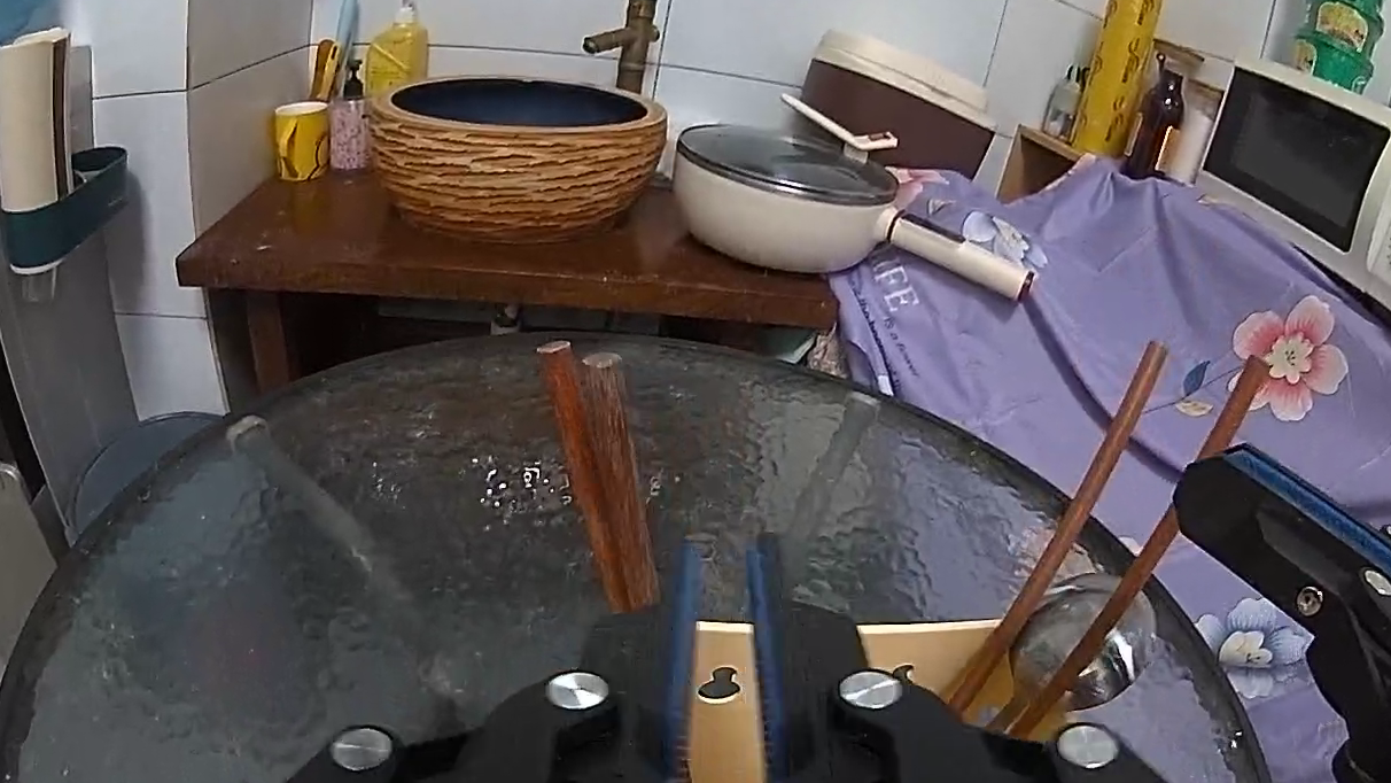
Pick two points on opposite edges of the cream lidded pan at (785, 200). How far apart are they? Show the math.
True size ≈ 37.2 cm
Edge pixels: (674, 179), (982, 244)
Size in pixels = √((982 - 674)² + (244 - 179)²) = 315 px
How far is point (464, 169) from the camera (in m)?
0.686
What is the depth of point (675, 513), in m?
0.458
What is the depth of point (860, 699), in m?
0.074
